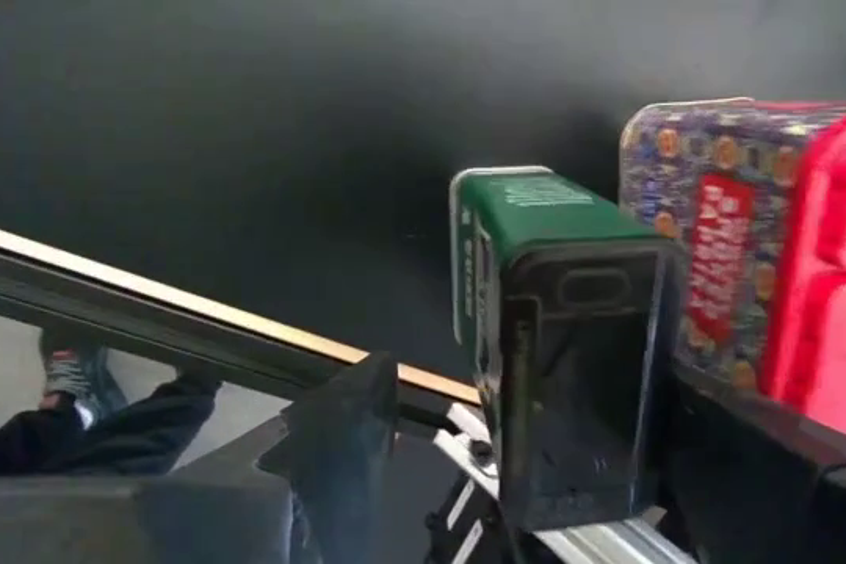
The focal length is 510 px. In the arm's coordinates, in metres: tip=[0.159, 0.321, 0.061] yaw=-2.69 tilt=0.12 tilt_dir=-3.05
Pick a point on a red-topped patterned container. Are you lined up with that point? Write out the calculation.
Red-topped patterned container: at (843, 267)
Where the gripper would land: (522, 371)
Gap right in the picture: about 0.057 m
Gap up in the picture: about 0.027 m
Picture right, in the arm's axes = (cos(yaw), sin(yaw)) = (cos(-2.69), sin(-2.69)) = (-0.900, -0.436)
Picture up, in the arm's axes = (-sin(yaw), cos(yaw)) = (0.436, -0.900)
Move = gap right * picture right + gap up * picture up = 0.057 * (-0.900, -0.436) + 0.027 * (0.436, -0.900) = (-0.040, -0.049) m
Goal = tip + move = (0.159, 0.321) + (-0.040, -0.049) = (0.119, 0.272) m
Length of the move = sqrt((-0.040)^2 + (-0.049)^2) = 0.063 m
Lined up (within 0.02 m)? 0.063 >= 0.02, so no
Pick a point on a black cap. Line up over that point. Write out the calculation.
Black cap: at (569, 345)
Where the gripper would land: (522, 371)
Gap right in the picture: about 0.004 m
Gap up in the picture: about 0.016 m
Picture right, in the arm's axes = (cos(yaw), sin(yaw)) = (cos(-2.69), sin(-2.69)) = (-0.900, -0.436)
Picture up, in the arm's axes = (-sin(yaw), cos(yaw)) = (0.436, -0.900)
Move = gap right * picture right + gap up * picture up = 0.004 * (-0.900, -0.436) + 0.016 * (0.436, -0.900) = (0.003, -0.016) m
Goal = tip + move = (0.159, 0.321) + (0.003, -0.016) = (0.162, 0.305) m
Length of the move = sqrt(0.003^2 + (-0.016)^2) = 0.016 m
Lined up already (within 0.02 m)? 0.016 < 0.02, so yes
